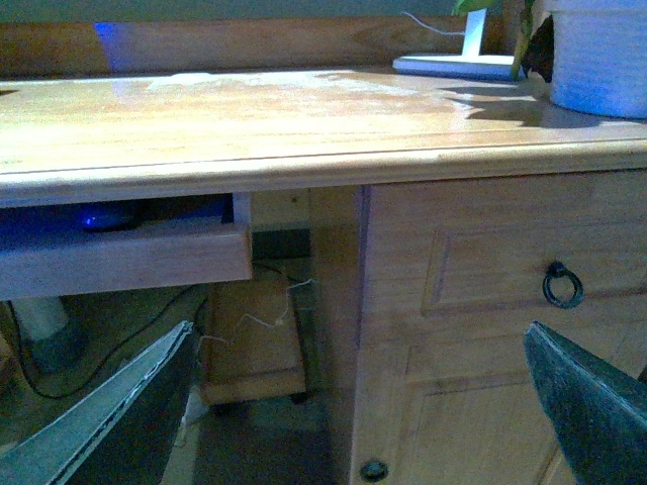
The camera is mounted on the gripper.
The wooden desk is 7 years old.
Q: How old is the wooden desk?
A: 7 years old
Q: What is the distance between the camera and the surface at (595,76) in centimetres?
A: approx. 40.7 centimeters
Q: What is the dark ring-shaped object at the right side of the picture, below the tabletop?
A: It is a ring pull handle on the front of the desk.
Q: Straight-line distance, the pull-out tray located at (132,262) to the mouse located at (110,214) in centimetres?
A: approx. 4.2 centimeters
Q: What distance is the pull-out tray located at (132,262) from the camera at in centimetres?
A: approx. 32.9 centimeters
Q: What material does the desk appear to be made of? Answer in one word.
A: Wood
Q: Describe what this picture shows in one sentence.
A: A wooden desk with a container and a white device on top, an open shelf holding a dark rounded object, cables underneath, and gripper fingers at the lower edges.
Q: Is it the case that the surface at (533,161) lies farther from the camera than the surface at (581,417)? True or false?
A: true
